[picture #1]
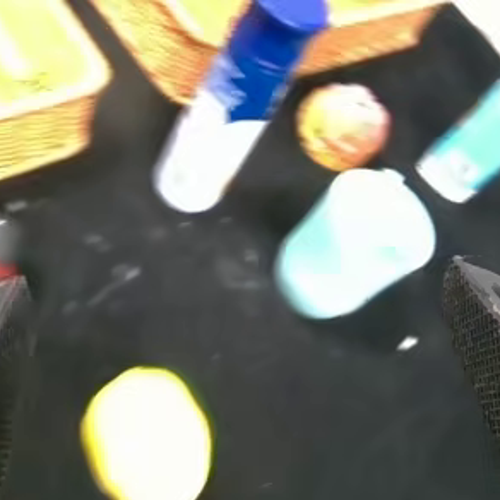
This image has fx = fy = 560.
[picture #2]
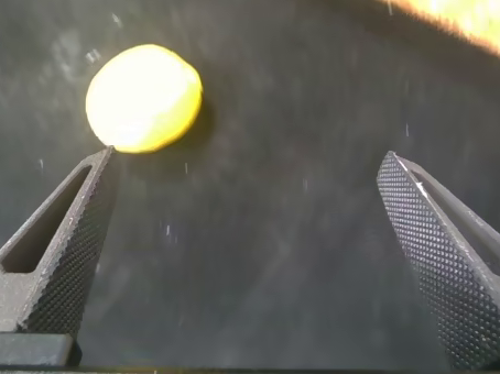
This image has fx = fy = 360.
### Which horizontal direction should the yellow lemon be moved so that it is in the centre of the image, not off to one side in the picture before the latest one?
right

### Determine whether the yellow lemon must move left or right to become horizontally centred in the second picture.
right

